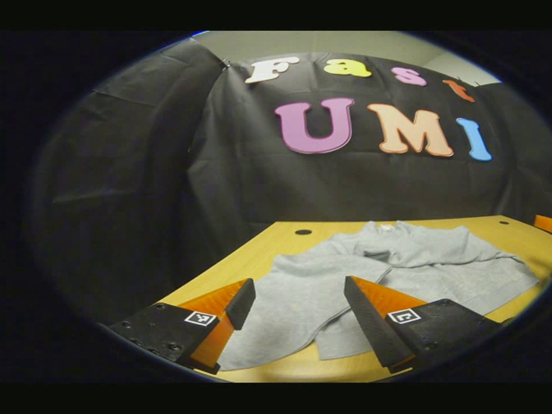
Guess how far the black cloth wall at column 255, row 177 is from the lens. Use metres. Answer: The black cloth wall at column 255, row 177 sits about 0.725 metres away.
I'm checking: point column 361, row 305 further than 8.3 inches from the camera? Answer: no
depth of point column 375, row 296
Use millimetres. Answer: 92 millimetres.
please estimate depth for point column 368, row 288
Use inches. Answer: About 4.1 inches from the camera.
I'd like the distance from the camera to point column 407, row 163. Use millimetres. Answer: 559 millimetres.
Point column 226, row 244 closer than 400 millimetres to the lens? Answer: no
